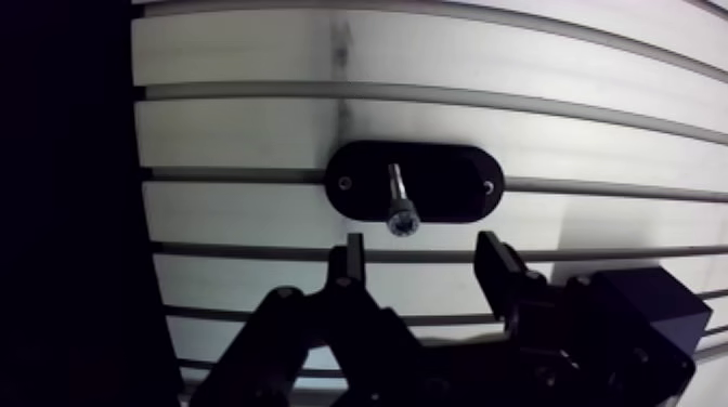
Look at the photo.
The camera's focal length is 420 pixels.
**Question:** Depth reading at pixel column 362, row 142 in cm? No need to be exact.
**Answer:** 23 centimetres

**Question:** Give me the depth of the black oval holder. Answer in cm. No need to be exact.
**Answer:** 23 centimetres

**Question:** please estimate depth for the small steel bolt located at column 401, row 206
Answer in cm. No need to be exact.
**Answer:** 19 centimetres

